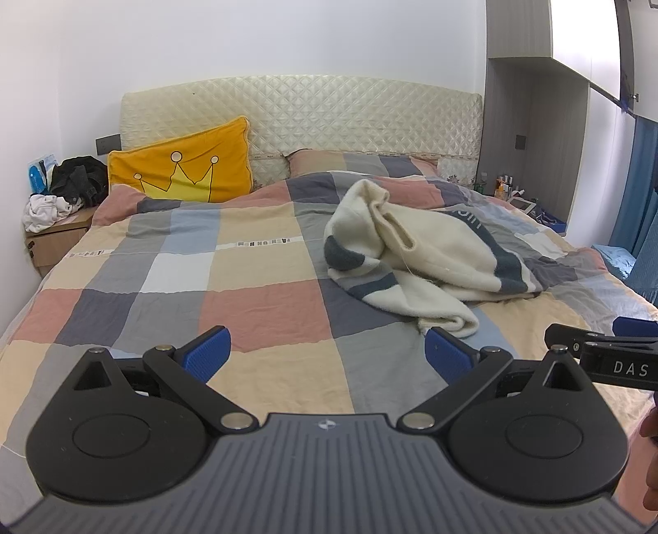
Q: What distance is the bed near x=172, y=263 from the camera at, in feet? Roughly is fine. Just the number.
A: 2
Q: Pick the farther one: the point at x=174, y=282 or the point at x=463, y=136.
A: point at x=463, y=136
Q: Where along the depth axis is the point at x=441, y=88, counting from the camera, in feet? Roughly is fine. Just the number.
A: 4
